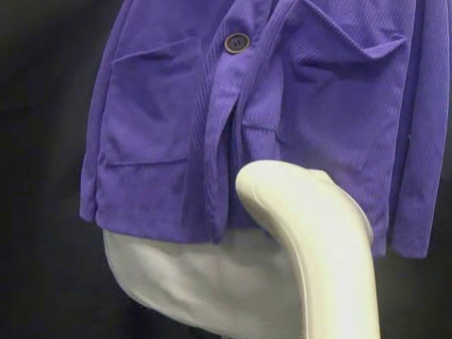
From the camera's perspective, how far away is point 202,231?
11.47 inches

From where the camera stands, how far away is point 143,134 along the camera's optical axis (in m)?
0.337

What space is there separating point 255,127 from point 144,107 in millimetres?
150

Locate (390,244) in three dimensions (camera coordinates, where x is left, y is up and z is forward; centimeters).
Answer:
(-14.5, -7.6, 25.7)

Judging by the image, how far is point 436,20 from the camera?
0.732 ft

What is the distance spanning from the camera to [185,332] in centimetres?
114.5

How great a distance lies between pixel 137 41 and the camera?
0.345 meters

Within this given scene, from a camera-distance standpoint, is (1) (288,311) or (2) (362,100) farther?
(1) (288,311)

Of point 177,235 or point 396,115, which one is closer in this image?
point 396,115

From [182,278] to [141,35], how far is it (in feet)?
1.009

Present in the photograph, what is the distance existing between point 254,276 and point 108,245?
19.8cm

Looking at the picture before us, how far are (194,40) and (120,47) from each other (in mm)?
116

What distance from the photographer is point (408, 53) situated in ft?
0.748

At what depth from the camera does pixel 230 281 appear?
295mm

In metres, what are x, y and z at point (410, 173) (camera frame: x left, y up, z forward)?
(-0.152, 0.000, 0.242)

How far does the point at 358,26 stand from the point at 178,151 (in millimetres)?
203

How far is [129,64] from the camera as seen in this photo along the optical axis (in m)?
0.350

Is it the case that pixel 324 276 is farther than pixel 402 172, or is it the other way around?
pixel 402 172

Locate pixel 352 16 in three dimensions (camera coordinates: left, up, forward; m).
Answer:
(-0.091, 0.153, 0.235)

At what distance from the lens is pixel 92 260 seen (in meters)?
0.913

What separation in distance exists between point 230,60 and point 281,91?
5.3 cm
